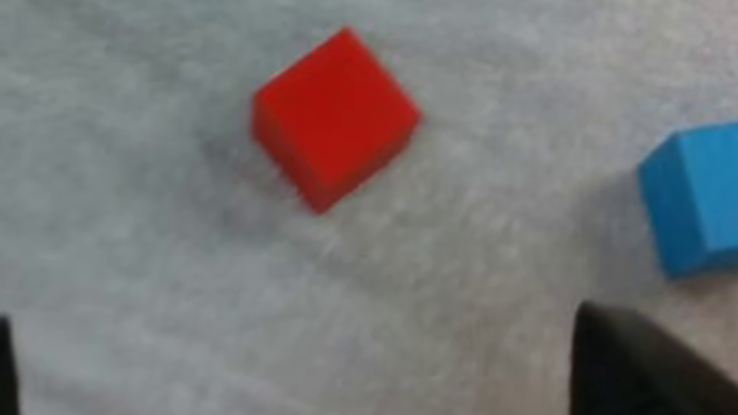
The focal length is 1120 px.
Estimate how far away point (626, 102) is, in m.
0.393
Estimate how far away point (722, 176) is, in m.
0.343
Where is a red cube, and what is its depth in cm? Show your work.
Position in the image: (334, 118)
Endpoints: (276, 164), (388, 74)
Apparent size = √((388 − 276)² + (164 − 74)²) = 144 px
Physical size ≈ 4.8 cm
Distance = focal length × physical size ÷ apparent size = 1120 × 4.8 ÷ 144 = 37.3 cm
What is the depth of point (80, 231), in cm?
38.0
